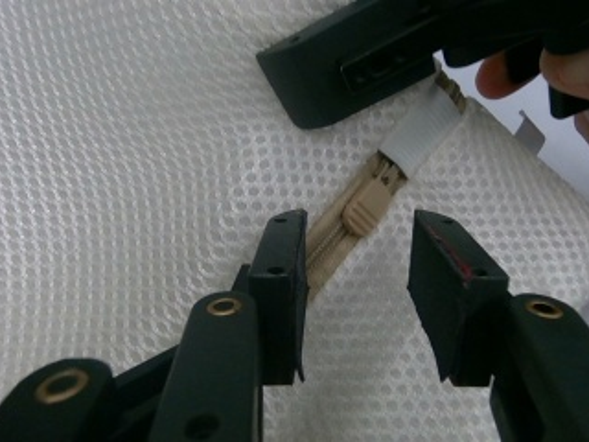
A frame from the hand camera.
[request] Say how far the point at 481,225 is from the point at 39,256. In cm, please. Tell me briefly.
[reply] Measured point to point, the point at 481,225 and the point at 39,256 are 14.0 cm apart.
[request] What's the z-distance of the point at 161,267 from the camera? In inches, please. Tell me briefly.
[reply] The point at 161,267 sits 5.1 in from the camera.
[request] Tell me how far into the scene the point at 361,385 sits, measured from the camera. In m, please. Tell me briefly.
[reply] The point at 361,385 sits 0.122 m from the camera.
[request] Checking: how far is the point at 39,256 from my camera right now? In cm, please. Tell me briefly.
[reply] Seen from the camera, the point at 39,256 lies at a depth of 12.7 cm.
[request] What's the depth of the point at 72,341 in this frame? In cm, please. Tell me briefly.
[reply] The point at 72,341 sits 12.4 cm from the camera.
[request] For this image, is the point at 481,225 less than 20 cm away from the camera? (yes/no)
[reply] yes
